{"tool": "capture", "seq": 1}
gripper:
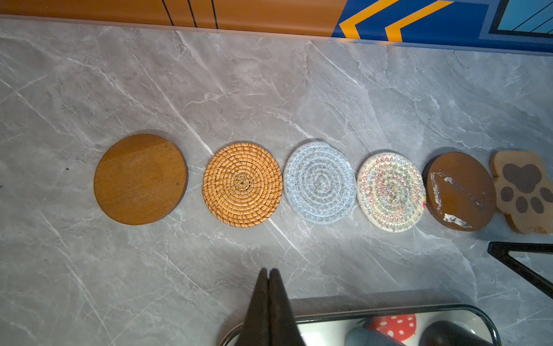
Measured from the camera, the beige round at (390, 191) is 27.8 cm away.
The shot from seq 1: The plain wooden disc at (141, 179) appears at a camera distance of 24.6 cm.
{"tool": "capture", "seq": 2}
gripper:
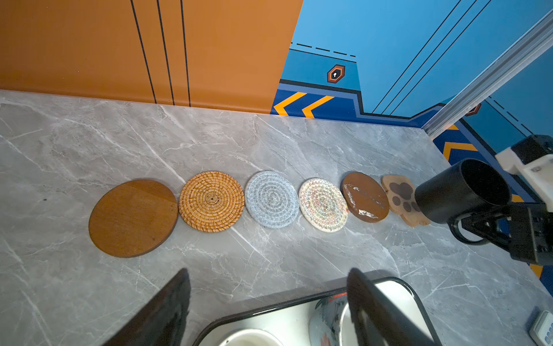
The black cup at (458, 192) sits 31.7 cm from the camera.
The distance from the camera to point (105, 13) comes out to 31.1 cm.
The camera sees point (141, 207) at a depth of 29.0 cm.
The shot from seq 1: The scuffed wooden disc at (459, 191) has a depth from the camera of 28.2 cm.
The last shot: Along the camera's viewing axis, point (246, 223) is 32.9 cm out.
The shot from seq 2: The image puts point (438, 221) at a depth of 37.1 cm.
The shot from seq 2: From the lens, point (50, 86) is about 37.9 cm away.
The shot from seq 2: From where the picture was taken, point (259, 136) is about 44.5 cm away.
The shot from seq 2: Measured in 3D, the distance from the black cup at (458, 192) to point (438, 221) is 8.1 cm.
